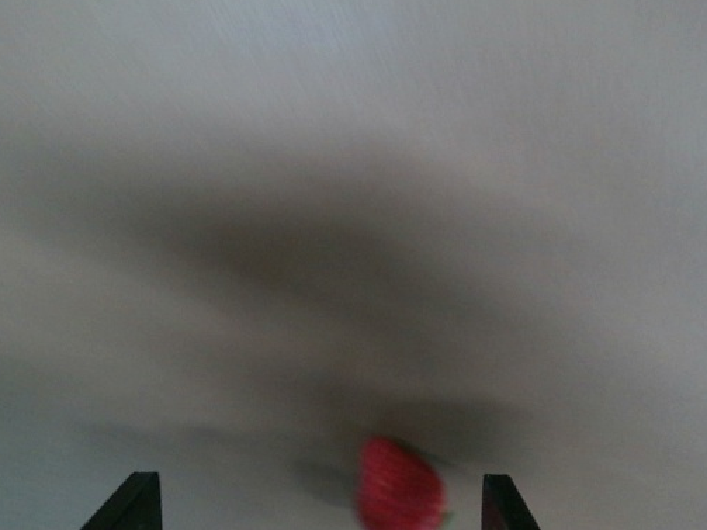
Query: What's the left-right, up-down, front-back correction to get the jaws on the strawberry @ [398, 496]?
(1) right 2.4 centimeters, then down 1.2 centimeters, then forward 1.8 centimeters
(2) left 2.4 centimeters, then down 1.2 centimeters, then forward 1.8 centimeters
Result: (1) right 2.4 centimeters, then down 1.2 centimeters, then forward 1.8 centimeters
